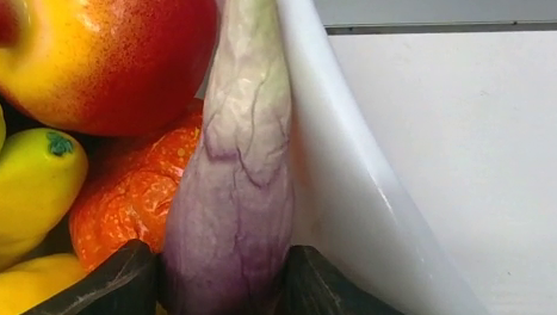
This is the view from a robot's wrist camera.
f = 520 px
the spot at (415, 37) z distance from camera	11.3 inches
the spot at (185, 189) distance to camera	4.7 inches
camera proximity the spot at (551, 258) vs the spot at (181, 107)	the spot at (181, 107)
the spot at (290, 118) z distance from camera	4.6 inches
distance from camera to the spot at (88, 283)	3.9 inches
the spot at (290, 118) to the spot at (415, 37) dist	7.5 inches
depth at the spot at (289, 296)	4.7 inches
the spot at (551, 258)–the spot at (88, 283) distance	9.0 inches
